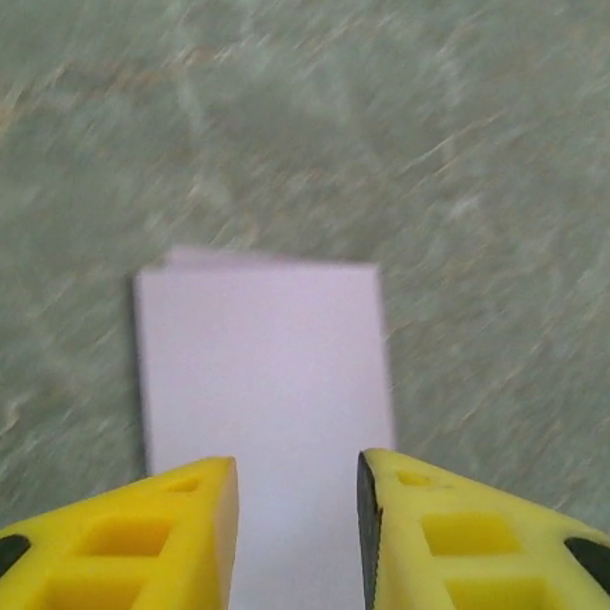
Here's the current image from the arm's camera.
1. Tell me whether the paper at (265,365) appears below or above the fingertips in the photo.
above
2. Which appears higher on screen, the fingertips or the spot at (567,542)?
the fingertips
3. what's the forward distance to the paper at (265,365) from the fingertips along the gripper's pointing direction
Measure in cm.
8.7
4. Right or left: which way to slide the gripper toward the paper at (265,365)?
left
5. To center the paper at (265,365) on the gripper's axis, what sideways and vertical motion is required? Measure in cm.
1.1 to the left / 3.8 down
